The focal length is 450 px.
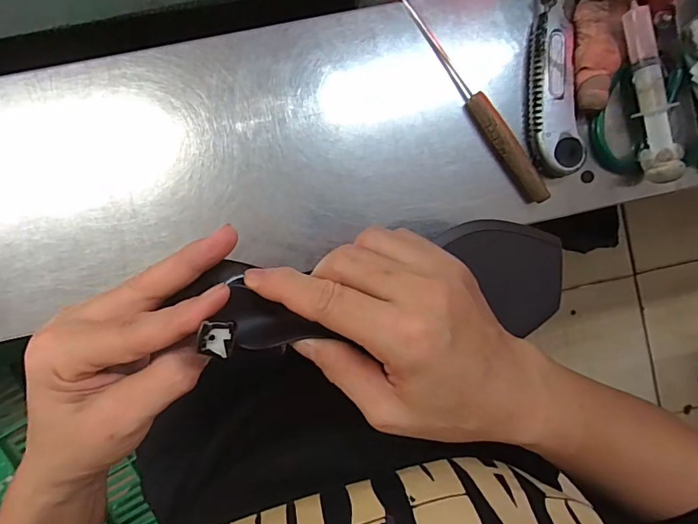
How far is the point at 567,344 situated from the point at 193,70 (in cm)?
121.8

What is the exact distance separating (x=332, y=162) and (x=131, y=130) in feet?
0.518

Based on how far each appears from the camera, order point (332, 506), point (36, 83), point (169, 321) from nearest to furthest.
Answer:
point (169, 321) → point (332, 506) → point (36, 83)

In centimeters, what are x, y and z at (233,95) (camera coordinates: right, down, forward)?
(-9.2, -13.3, 35.1)

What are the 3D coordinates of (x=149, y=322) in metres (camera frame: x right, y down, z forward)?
(-0.090, 0.027, 0.202)

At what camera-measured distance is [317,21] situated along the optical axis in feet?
1.147

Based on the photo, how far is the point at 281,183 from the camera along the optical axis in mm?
354

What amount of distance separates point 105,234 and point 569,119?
1.230 ft

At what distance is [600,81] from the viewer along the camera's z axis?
0.346 metres

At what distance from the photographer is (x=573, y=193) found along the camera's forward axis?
0.376 metres

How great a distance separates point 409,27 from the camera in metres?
0.355

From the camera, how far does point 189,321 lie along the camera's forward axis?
0.199m

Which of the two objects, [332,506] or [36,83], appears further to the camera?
[36,83]

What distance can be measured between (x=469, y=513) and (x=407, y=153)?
25.4 centimetres

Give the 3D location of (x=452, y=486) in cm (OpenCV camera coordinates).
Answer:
(5.1, 10.9, 22.2)

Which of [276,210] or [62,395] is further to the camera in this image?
[276,210]

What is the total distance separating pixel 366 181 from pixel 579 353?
3.666 ft

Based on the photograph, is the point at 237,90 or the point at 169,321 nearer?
the point at 169,321

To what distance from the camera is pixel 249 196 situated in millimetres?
354

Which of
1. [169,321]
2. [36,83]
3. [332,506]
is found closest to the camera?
[169,321]

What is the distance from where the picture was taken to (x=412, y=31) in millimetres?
355

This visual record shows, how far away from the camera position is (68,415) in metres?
0.208

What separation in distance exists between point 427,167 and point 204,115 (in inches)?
7.19
